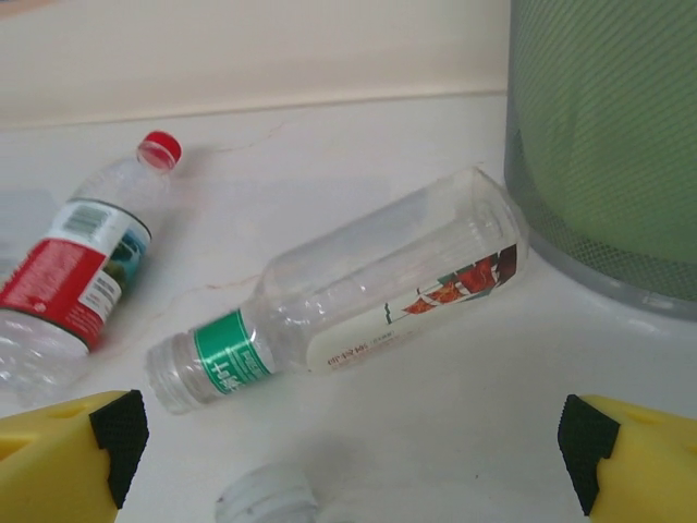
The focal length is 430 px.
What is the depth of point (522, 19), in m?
0.21
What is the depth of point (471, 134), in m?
0.36
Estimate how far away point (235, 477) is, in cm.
21.3
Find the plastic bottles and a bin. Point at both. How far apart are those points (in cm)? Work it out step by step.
Plastic bottles: pixel (359, 294), depth ≈ 20.4 cm
Bin: pixel (610, 142), depth ≈ 18.3 cm
Gap in the image plane ≈ 12.7 cm
Depth gap = 20.4 - 18.3 = 2.1 cm
Distance = √(gap in the image plane² + depth gap²) = √(12.7² + 2.1²) = 12.9 cm
